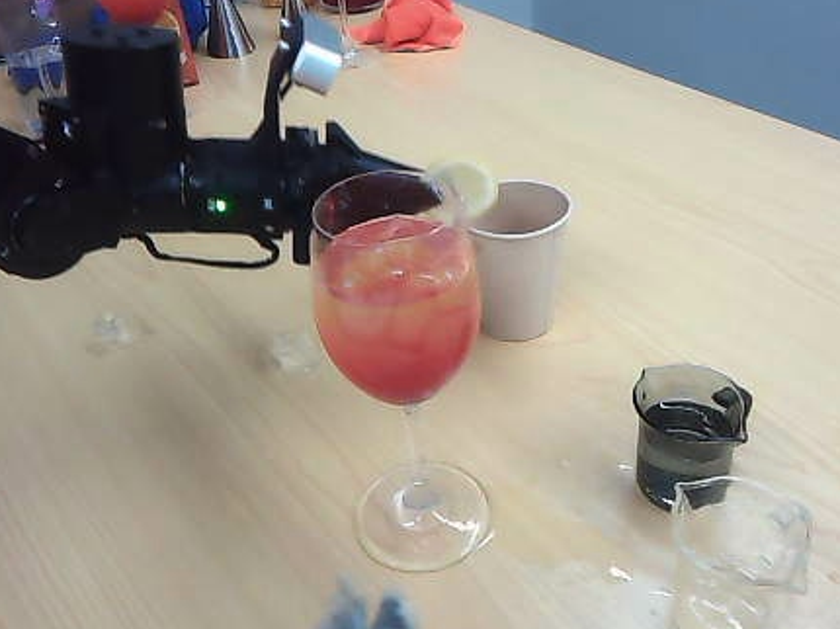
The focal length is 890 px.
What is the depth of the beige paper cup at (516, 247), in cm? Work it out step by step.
True span ≈ 11.2 cm
Opposite edges: (500, 339), (528, 179)
Span in pixels = √((528 − 500)² + (339 − 179)²) = 162 px
Distance from the camera = focal length × true span ÷ span in pixels = 890 × 11.2 ÷ 162 = 61.5 cm
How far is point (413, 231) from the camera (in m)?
0.399
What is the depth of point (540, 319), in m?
0.610
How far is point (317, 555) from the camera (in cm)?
47.8
